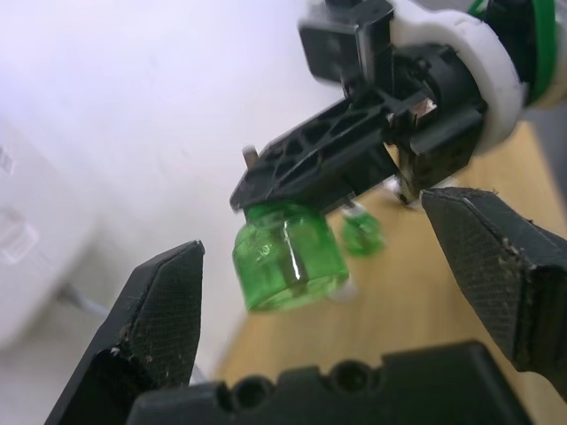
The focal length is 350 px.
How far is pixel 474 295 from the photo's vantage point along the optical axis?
0.265ft

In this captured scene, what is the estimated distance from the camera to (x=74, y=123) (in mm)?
277

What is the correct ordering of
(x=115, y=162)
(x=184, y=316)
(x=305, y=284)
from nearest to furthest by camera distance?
(x=184, y=316)
(x=305, y=284)
(x=115, y=162)

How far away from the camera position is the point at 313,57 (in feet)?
0.496

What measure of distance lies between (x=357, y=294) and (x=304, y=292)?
0.246 m

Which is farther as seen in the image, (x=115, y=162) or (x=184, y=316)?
(x=115, y=162)

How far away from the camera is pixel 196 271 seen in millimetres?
100

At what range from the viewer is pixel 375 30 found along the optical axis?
0.417 ft

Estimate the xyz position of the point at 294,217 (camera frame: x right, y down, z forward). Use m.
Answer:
(0.004, 0.002, 0.127)

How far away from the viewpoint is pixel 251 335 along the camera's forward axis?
34.3 cm

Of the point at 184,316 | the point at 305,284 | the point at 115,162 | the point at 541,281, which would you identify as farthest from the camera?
the point at 115,162

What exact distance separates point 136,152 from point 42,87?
98mm

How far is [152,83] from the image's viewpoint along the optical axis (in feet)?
1.157

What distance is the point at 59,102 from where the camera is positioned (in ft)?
0.873

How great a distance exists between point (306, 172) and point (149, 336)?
7.9cm

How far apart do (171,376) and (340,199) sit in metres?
0.088

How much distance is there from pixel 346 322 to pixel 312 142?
242 millimetres

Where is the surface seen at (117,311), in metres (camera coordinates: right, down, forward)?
(-0.034, 0.020, 0.070)

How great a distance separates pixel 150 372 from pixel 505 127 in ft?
0.469

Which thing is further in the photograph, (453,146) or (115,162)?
(115,162)

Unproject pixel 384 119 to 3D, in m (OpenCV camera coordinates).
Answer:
(0.036, -0.034, 0.126)

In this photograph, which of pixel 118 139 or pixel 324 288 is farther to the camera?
pixel 118 139

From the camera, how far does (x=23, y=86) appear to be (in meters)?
0.243
